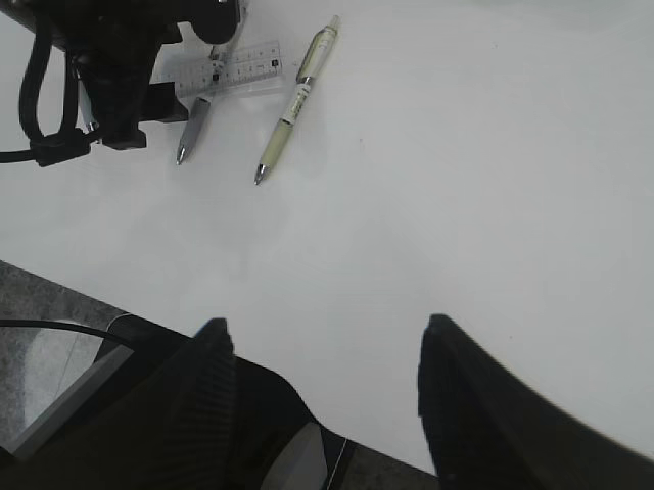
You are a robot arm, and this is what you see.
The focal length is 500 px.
Operator: Align with the ruler located at (246, 65): left or right?
Robot: left
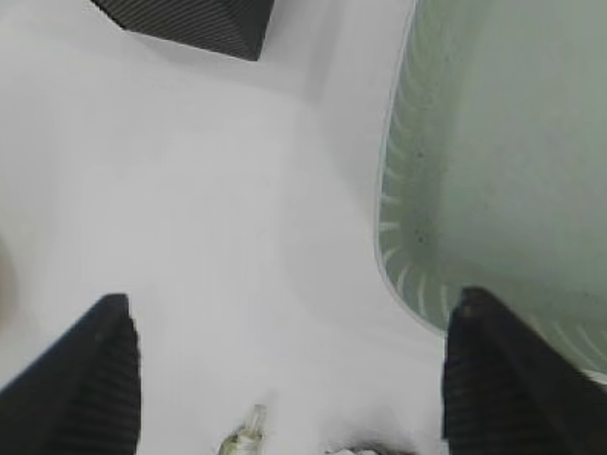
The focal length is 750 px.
Operator: Align with the pale green basket located at (583, 149): left or right?
Robot: right
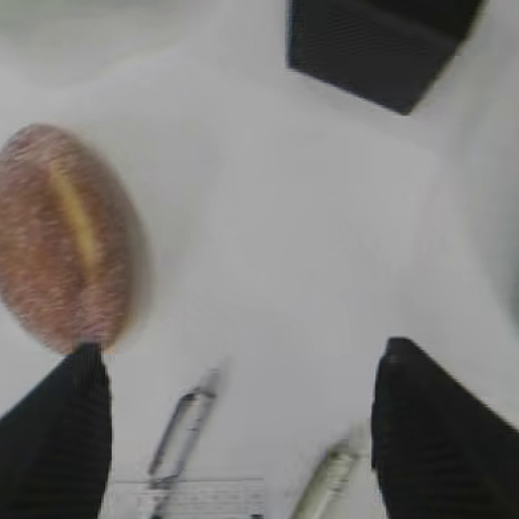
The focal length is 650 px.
Operator: Align with the pen holder located at (385, 0): left or right?
Robot: right
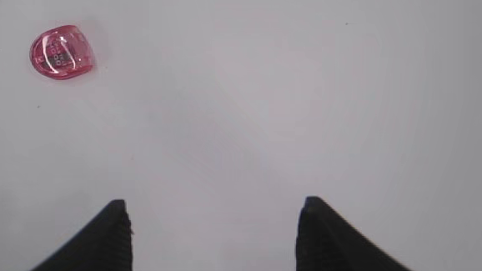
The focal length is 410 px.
Operator: Align with the pink pencil sharpener located at (60, 52): left or right?
Robot: left
